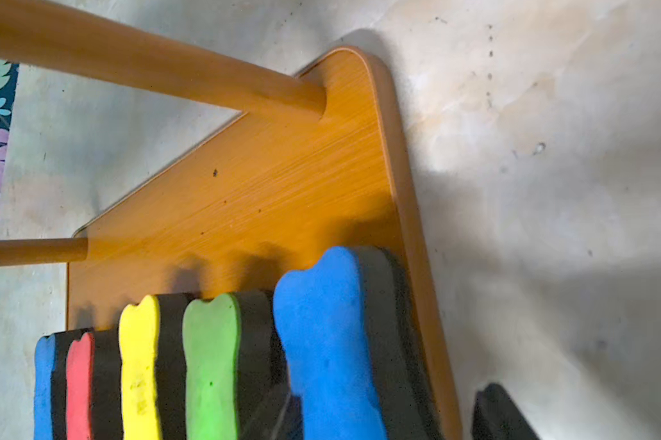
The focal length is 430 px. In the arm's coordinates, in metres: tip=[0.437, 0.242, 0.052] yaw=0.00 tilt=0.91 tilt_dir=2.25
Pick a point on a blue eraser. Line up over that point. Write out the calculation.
Blue eraser: pixel (344, 386)
Going straight down, the gripper lands at: (452, 374)
Offset right in the image ≈ -0.015 m
Offset up in the image ≈ 0.000 m
Image right, in the arm's axes = (cos(yaw), sin(yaw)) = (cos(0.00), sin(0.00)) = (1.000, 0.000)
Image up, in the arm's axes = (-sin(yaw), cos(yaw)) = (0.000, 1.000)
Move = offset right × image right + offset up × image up = -0.015 × (1.000, 0.000) + 0.000 × (0.000, 1.000) = (-0.015, 0.000) m
Target = tip + move = (0.437, 0.242) + (-0.015, 0.000) = (0.422, 0.242) m
Length of the move = √((-0.015)² + 0.000²) = 0.015 m
Lined up to begin with (within 0.02 m)? 0.015 < 0.02, so yes
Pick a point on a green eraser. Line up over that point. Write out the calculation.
Green eraser: pixel (211, 386)
Going straight down, the gripper lands at: (452, 374)
Offset right in the image ≈ -0.081 m
Offset up in the image ≈ -0.012 m
Image right, in the arm's axes = (cos(yaw), sin(yaw)) = (cos(0.00), sin(0.00)) = (1.000, 0.000)
Image up, in the arm's axes = (-sin(yaw), cos(yaw)) = (0.000, 1.000)
Move = offset right × image right + offset up × image up = -0.081 × (1.000, 0.000) + (-0.012) × (0.000, 1.000) = (-0.081, -0.012) m
Target = tip + move = (0.437, 0.242) + (-0.081, -0.012) = (0.356, 0.230) m
Length of the move = √((-0.081)² + (-0.012)²) = 0.082 m
Lined up to begin with (within 0.02 m)? 0.082 ≥ 0.02, so no
